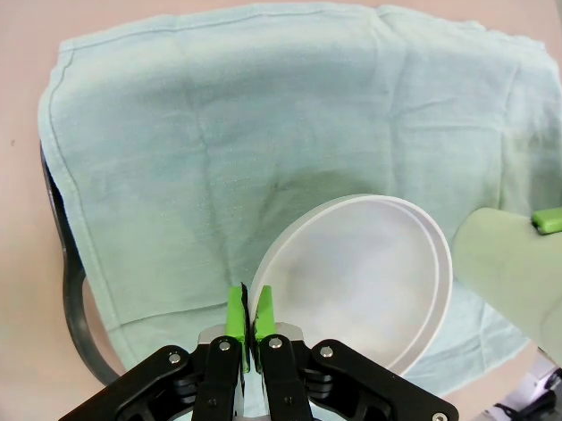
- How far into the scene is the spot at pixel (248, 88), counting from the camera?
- 165 millimeters
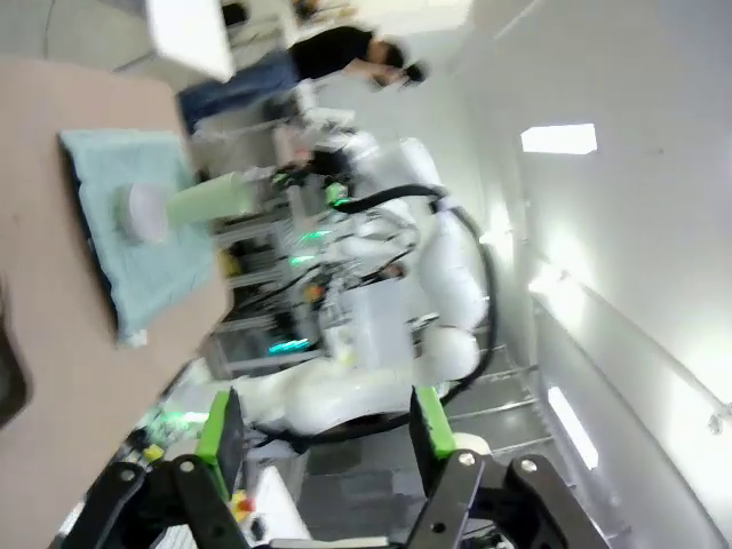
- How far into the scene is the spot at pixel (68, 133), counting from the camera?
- 514 millimeters
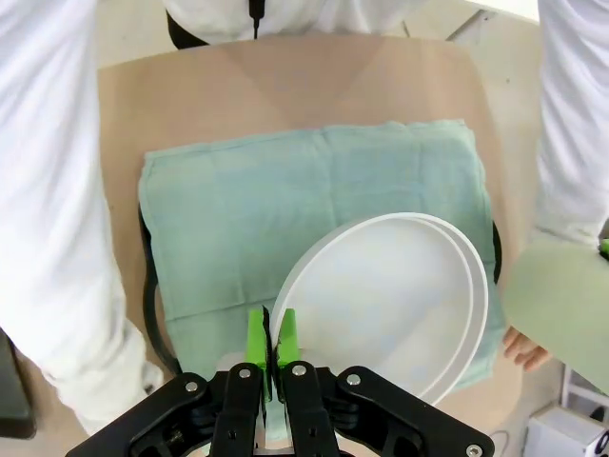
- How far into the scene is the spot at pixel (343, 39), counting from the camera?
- 393 millimeters
